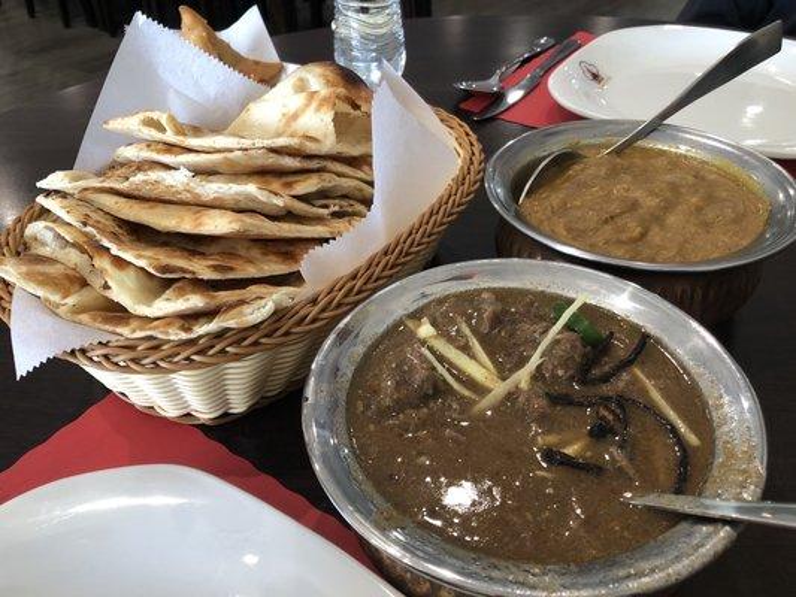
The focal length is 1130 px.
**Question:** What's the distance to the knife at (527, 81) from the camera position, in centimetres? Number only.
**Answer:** 112

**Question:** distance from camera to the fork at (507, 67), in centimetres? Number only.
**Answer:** 115

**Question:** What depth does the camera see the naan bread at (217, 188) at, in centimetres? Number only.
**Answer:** 79

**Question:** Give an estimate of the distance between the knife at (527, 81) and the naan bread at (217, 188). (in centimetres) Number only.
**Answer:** 44

